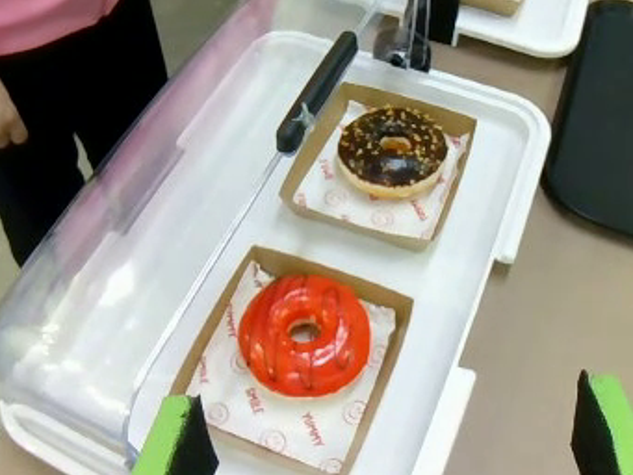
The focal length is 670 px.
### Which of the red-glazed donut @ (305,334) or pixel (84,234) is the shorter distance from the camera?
Pixel (84,234).

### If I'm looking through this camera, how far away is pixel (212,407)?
Roughly 464 mm.

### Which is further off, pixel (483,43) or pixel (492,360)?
Pixel (483,43).

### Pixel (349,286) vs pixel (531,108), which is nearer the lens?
Pixel (349,286).

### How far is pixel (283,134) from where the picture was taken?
Roughly 347 mm.

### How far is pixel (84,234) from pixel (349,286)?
Roughly 199 mm.

